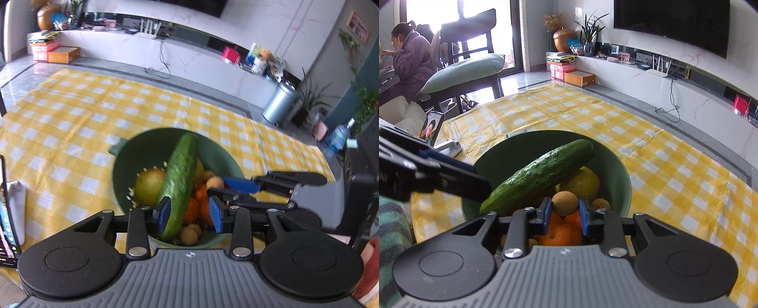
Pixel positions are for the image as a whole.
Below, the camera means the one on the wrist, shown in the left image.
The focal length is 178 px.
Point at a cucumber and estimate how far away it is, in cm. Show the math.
Pixel: (181, 180)
Edge pixels: (162, 183), (192, 191)
Apparent size = √((192 − 162)² + (191 − 183)²) = 31 px
True size ≈ 3.8 cm
Distance from the camera = focal length × true size / apparent size = 178 × 3.8 / 31 = 21.8 cm
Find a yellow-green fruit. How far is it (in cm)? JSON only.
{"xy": [147, 187], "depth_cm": 23.6}
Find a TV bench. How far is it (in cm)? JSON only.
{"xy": [189, 54], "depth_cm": 142.0}
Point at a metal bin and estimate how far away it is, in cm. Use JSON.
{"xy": [280, 103], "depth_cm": 145.6}
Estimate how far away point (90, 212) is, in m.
0.230
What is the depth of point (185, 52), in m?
1.400
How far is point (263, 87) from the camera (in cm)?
158.1
